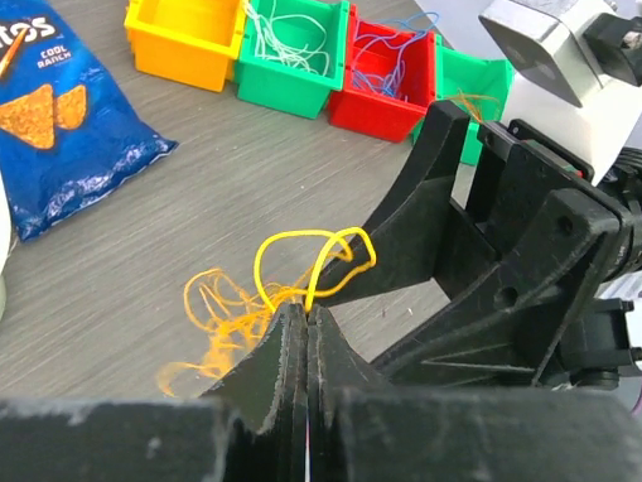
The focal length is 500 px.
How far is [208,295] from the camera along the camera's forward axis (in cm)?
50.8

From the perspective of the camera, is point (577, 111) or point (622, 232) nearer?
point (622, 232)

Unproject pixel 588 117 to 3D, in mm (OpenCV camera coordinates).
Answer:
(99, -45, 184)

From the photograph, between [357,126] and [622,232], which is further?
[357,126]

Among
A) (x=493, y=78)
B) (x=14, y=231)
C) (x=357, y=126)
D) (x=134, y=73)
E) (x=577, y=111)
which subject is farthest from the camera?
(x=493, y=78)

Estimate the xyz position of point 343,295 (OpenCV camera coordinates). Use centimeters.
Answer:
(1.2, 2.9, 25.8)

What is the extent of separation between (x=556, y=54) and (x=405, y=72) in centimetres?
53.2

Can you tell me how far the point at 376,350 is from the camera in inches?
21.49

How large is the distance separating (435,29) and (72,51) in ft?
1.780

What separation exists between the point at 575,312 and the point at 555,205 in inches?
1.73

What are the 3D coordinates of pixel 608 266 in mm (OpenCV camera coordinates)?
(100, 9, 172)

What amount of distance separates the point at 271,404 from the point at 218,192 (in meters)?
0.502

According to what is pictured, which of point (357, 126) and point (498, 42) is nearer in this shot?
point (498, 42)

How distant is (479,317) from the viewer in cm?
18.6

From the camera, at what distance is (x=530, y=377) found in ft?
0.678

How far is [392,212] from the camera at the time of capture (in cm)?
24.1

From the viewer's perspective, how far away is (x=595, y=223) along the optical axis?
15.7cm

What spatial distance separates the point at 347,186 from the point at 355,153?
5.1 cm

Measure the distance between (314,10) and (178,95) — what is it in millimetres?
220

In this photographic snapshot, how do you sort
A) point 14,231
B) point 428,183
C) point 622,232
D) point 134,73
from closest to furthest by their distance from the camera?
point 622,232, point 428,183, point 14,231, point 134,73

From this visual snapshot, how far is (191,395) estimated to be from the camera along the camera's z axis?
0.465 metres

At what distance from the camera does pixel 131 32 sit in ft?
1.737

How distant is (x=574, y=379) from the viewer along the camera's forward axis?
0.498m
